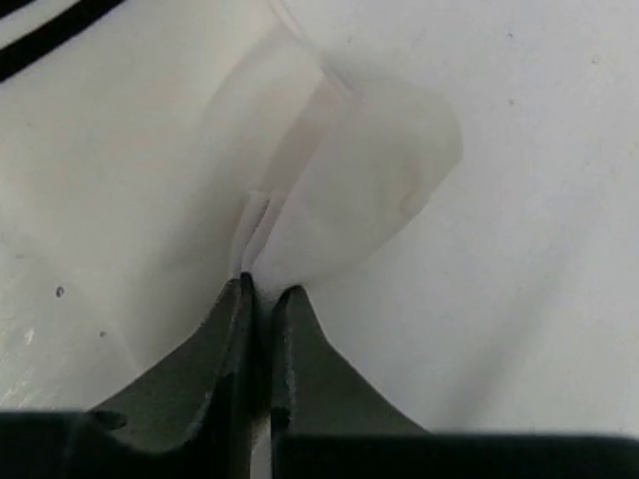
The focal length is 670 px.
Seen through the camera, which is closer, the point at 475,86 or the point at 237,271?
the point at 237,271

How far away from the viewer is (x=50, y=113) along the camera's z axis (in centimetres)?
14.7

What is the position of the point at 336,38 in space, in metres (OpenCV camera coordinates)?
(0.004, -0.052, 0.170)

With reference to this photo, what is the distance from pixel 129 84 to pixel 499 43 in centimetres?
10.1

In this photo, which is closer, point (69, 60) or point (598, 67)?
point (69, 60)

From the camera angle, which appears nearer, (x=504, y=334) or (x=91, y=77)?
(x=91, y=77)

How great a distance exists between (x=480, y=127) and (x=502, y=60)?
0.021 meters

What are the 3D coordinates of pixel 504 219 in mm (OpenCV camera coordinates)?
(50, -5, 183)

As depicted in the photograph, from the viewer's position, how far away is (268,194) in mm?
161

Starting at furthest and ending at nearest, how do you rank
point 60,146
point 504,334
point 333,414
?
point 504,334 → point 60,146 → point 333,414

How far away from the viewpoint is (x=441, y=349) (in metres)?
0.175

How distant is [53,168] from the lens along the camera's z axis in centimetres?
14.7

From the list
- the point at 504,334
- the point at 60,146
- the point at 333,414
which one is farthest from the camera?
the point at 504,334

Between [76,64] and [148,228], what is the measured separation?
0.041 metres

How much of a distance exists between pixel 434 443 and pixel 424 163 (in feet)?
0.474

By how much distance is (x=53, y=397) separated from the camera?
145 millimetres

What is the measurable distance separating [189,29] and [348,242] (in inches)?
2.51

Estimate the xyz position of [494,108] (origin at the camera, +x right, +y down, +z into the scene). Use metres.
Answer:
(0.048, -0.036, 0.184)

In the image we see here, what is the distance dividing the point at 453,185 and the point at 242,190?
2.25 inches

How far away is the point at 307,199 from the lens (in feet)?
0.525

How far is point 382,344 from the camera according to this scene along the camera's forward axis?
17.0cm

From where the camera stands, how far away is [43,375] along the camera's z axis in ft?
0.473

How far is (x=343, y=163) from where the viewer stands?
6.50 inches
